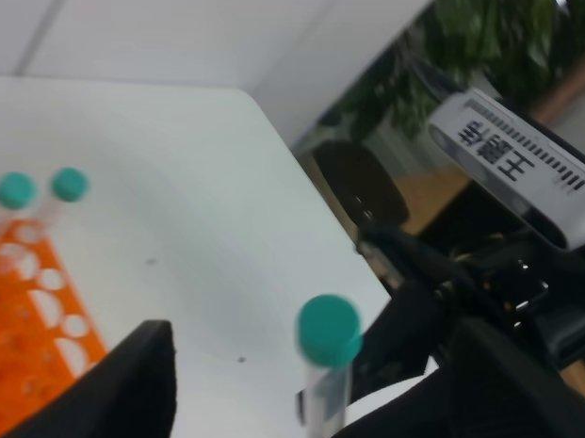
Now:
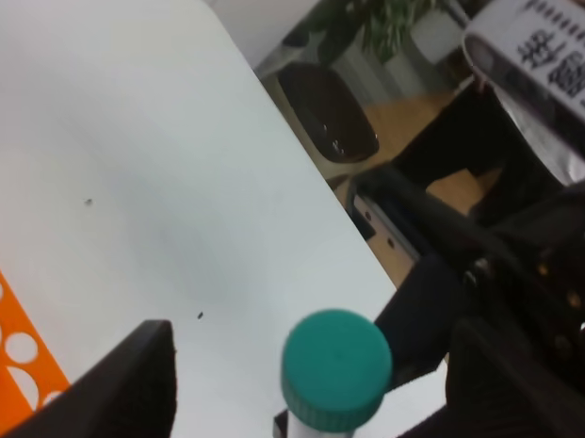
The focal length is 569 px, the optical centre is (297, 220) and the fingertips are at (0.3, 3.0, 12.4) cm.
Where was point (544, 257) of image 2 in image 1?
[487, 276]
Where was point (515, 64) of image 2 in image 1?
[456, 143]
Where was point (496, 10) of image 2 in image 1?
[445, 108]
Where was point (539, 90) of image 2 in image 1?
[472, 160]
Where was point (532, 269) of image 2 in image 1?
[480, 286]
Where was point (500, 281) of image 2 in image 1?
[463, 297]
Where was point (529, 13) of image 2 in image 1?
[467, 110]
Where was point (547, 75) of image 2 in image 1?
[477, 150]
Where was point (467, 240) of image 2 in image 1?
[437, 266]
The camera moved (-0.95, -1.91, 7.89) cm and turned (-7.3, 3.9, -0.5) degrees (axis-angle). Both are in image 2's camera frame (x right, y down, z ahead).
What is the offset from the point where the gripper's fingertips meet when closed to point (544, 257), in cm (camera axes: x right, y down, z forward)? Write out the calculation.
In image 1: (487, 276)
Lens distortion: small
Without the rotation = (487, 276) rotated by (7.3, -3.9, 0.5) degrees = (444, 204)
Shift in x = 444 - 544 = -100 px
Pixels from centre = 444 - 297 = 147 px
Depth = (focal length * move right - pixels from centre * move ahead) / shift = (569 * (-0.95) - 147 * 7.89) / (-100) = (-540.55 - 1159.83) / (-100) = -1700.38 / (-100) = 17.0 cm
Right of the camera = (x - centre x) * depth / focal length = (544 - 297) * 17.0 / 569 = 7.4 cm
Down from the camera = (y - centre y) * depth / focal length = (257 - 220) * 17.0 / 569 = 1.1 cm
From the fingertips = (right, down, depth) - fingertips = (7.4, 1.1, 17.0) - (0.3, 3.0, 12.4) = (7.1, -1.9, 4.6) cm
Would closing now pinch that exact spot? no
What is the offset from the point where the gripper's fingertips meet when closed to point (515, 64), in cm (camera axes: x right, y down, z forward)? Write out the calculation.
In image 1: (456, 143)
Lens distortion: small
Without the rotation = (456, 143) rotated by (7.3, -3.9, 0.5) degrees = (419, 71)
Shift in x = 419 - 515 = -96 px
Pixels from centre = 419 - 297 = 122 px
Depth = (focal length * move right - pixels from centre * move ahead) / shift = (569 * (-0.95) - 122 * 7.89) / (-96) = (-540.55 - 962.58) / (-96) = -1503.13 / (-96) = 15.7 cm
Right of the camera = (x - centre x) * depth / focal length = (515 - 297) * 15.7 / 569 = 6.0 cm
Down from the camera = (y - centre y) * depth / focal length = (64 - 220) * 15.7 / 569 = -4.3 cm
From the fingertips = (right, down, depth) - fingertips = (6.0, -4.3, 15.7) - (0.3, 3.0, 12.4) = (5.7, -7.3, 3.3) cm
Would closing now pinch that exact spot? no
